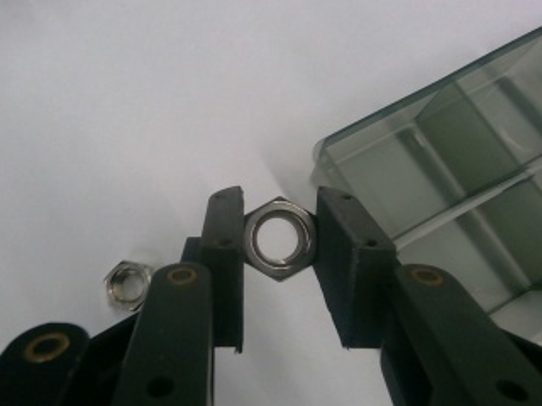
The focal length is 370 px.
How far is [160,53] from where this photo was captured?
199 mm

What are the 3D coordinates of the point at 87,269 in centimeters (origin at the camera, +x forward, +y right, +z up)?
(16.6, -8.6, -3.1)

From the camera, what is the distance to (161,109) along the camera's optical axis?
19.0 centimetres

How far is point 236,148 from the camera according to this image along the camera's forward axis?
0.613ft

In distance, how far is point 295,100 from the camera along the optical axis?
196 millimetres

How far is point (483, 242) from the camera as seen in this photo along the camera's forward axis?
180 millimetres

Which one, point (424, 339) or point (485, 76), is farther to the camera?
point (485, 76)

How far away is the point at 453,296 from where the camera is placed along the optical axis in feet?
0.217

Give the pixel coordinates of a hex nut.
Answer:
[278, 237]

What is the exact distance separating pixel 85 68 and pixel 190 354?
194 millimetres

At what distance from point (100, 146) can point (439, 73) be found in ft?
0.605

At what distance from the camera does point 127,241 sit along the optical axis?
0.171 metres

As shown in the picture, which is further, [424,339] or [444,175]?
[444,175]

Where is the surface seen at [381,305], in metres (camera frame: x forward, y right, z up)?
(0.076, 0.022, -0.021)

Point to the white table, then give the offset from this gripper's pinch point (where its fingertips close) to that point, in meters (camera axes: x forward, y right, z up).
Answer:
[55,127], offset (0.071, -0.114, 0.046)

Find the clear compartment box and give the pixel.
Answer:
(478, 170)

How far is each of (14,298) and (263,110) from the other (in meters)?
0.151

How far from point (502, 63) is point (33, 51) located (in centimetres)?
24.4

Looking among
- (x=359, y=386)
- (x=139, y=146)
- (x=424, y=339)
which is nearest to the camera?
(x=424, y=339)

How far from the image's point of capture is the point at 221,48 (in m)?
0.202
